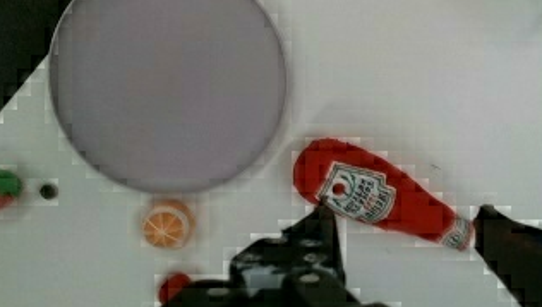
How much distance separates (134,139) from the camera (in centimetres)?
57.1

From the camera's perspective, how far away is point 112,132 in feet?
1.87

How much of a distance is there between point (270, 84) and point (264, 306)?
466 mm

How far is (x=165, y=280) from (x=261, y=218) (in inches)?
4.83

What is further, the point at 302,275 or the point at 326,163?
the point at 326,163

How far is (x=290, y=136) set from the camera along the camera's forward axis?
587 mm

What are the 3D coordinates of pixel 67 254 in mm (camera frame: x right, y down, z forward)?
(-220, 110, 597)

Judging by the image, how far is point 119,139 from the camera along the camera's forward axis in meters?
0.57

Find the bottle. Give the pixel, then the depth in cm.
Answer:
(376, 203), 54.3 cm

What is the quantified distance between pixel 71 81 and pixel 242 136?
0.18 metres

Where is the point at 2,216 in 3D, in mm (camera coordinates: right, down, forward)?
(-290, 68, 598)

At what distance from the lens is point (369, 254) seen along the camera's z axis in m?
0.57

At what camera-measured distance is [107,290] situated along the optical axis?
596 millimetres

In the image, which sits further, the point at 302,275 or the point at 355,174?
the point at 355,174

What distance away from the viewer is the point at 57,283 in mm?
598

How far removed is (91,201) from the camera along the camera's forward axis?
1.953ft

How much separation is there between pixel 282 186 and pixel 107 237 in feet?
0.65
